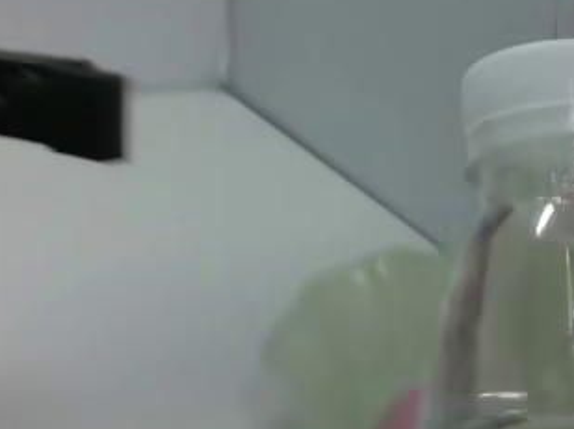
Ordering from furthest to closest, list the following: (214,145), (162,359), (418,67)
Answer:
(214,145)
(418,67)
(162,359)

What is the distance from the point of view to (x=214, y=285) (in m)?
0.636

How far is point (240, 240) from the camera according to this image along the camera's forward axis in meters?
0.690

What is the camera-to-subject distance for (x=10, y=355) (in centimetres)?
55.3

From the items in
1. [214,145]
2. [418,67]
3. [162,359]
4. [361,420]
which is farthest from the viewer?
[214,145]

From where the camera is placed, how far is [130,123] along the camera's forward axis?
2.782 ft

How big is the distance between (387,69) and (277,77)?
154mm

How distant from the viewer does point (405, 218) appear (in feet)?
2.424

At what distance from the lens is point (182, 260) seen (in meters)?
0.658

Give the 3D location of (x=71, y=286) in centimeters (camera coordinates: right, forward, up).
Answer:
(-11.6, 61.9, -3.9)

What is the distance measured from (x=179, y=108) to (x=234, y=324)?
0.325 meters

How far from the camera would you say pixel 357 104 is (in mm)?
771

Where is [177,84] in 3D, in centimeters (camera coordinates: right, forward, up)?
(-9.0, 92.5, 10.7)

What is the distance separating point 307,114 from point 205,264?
0.216m

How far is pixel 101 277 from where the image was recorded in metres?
0.630

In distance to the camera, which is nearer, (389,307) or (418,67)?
(389,307)

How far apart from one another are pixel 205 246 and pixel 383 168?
0.479 ft

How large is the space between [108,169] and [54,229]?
9.8 cm

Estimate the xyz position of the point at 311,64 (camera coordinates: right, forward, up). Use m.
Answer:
(0.018, 0.816, 0.110)

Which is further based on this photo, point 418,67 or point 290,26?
point 290,26

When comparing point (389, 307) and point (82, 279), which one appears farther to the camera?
point (82, 279)

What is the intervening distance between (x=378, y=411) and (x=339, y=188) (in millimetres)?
295

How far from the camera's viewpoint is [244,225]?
70.9 centimetres
